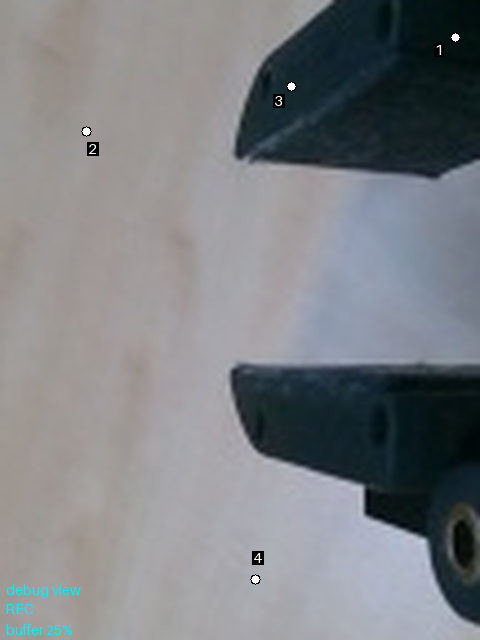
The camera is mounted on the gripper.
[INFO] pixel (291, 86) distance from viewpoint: 0.093m.
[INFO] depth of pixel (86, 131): 0.251m.
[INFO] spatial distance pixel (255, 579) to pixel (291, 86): 0.142m.
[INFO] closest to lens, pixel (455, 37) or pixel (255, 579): Pixel (455, 37).
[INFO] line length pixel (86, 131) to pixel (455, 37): 0.186m.
